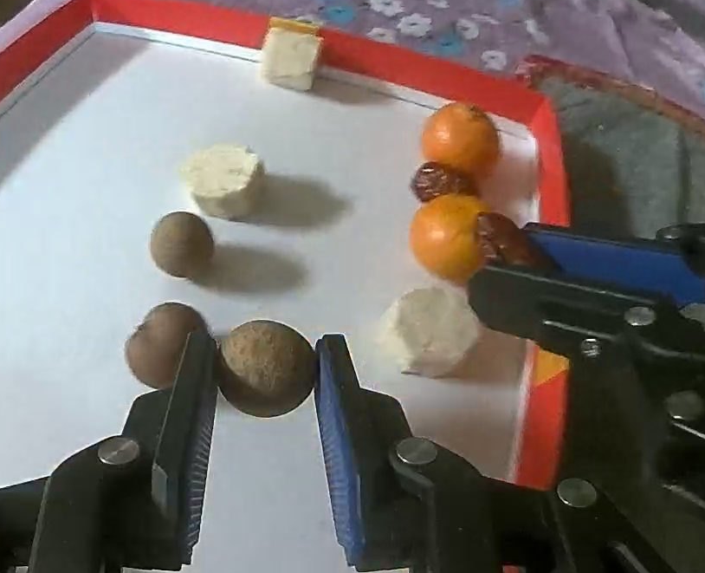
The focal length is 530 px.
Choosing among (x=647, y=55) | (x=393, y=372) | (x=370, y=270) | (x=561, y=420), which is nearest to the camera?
(x=561, y=420)

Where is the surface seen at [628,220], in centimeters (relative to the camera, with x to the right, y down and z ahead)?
(14.1, -2.9, 24.4)

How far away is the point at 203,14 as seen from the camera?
0.242m

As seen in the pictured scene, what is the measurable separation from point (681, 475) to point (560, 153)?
0.163 metres

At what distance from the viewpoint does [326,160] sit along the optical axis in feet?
0.721

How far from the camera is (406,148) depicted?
233 millimetres

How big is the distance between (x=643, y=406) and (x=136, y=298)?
15.2cm

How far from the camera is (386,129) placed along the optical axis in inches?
9.40

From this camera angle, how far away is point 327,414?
10.2cm

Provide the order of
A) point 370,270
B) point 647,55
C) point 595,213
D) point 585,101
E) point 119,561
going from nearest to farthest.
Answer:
point 119,561 < point 370,270 < point 595,213 < point 585,101 < point 647,55

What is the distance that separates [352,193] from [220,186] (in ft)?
0.185

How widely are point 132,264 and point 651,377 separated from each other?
0.532 ft

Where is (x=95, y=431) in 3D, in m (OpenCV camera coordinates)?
(-0.074, 0.045, 0.142)

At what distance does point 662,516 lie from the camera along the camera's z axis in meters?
0.167

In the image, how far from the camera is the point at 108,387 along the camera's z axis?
0.494 feet

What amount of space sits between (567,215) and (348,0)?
21.8 cm

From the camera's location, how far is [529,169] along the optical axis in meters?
0.241

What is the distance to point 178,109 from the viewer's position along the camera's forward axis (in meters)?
0.225

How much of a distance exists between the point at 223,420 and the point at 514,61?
0.909 feet

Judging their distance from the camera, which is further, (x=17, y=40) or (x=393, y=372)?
(x=17, y=40)

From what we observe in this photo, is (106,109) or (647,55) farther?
(647,55)

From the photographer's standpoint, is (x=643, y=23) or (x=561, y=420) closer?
(x=561, y=420)

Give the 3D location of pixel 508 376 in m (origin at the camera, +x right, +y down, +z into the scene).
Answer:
(0.055, 0.032, 0.178)
